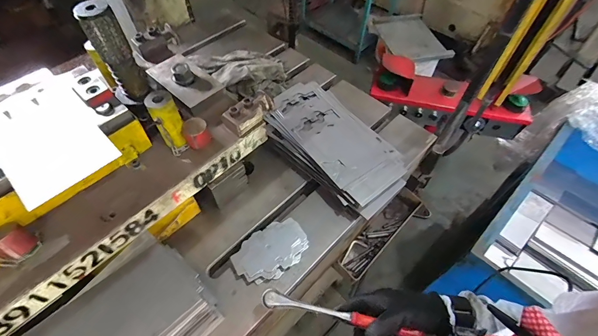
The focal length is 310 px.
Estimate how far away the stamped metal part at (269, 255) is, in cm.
54.5
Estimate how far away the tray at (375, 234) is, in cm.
85.0
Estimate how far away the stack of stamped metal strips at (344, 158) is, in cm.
66.1
